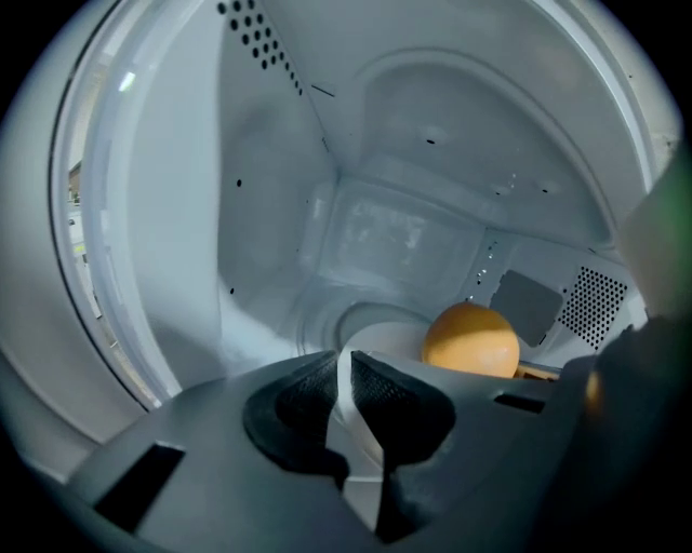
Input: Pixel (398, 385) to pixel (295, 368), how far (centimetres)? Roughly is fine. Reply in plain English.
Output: distance from pixel (398, 385) to pixel (295, 368) is roughly 5 centimetres
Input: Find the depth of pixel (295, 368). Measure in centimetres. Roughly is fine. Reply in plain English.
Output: The camera depth at pixel (295, 368) is 8 centimetres.
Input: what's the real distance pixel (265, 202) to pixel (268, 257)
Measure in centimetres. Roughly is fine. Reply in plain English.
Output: Pixel (265, 202) and pixel (268, 257) are 5 centimetres apart.
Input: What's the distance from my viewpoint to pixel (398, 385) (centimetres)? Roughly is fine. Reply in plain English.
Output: Pixel (398, 385) appears at a camera distance of 6 centimetres.
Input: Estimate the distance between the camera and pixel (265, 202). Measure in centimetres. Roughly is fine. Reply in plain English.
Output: The picture puts pixel (265, 202) at a depth of 10 centimetres.
